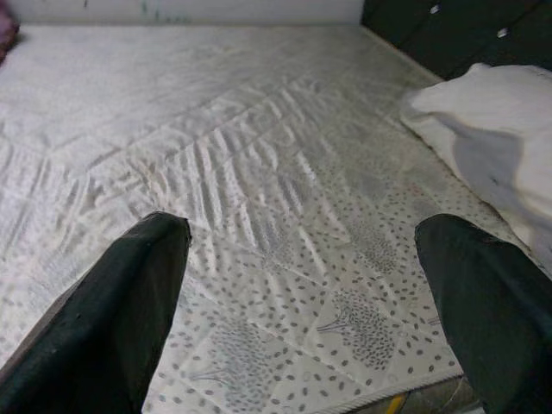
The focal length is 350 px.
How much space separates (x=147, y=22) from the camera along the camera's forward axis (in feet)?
3.969

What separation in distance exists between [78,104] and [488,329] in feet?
2.912

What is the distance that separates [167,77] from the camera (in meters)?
0.913

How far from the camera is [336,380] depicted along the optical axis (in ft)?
1.260

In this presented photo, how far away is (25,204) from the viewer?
542 millimetres

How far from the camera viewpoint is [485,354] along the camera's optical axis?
7.5 cm

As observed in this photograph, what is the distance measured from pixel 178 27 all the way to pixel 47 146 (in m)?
0.763

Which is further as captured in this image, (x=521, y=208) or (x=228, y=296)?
(x=521, y=208)

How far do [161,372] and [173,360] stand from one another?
0.052 ft

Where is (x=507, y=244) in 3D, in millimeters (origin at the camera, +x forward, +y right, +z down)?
(78, 51, 9)

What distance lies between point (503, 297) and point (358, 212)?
20.70 inches

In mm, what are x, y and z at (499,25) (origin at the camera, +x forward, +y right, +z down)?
(851, 542, -437)

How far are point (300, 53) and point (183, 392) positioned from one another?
1.023 metres

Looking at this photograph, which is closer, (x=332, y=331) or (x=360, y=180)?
(x=332, y=331)

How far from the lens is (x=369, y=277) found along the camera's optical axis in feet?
1.604

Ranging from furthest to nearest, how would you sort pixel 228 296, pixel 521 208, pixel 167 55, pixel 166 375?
pixel 167 55 → pixel 521 208 → pixel 228 296 → pixel 166 375

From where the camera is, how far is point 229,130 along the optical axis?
0.743 meters

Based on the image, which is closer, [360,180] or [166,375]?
[166,375]

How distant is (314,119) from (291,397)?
0.600 m

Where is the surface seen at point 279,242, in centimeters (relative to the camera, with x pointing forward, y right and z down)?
(52.2, 0.5, 5.6)

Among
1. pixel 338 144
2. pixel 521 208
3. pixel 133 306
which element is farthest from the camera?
pixel 338 144

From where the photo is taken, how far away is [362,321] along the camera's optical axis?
1.435 ft

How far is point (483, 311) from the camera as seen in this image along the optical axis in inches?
2.94
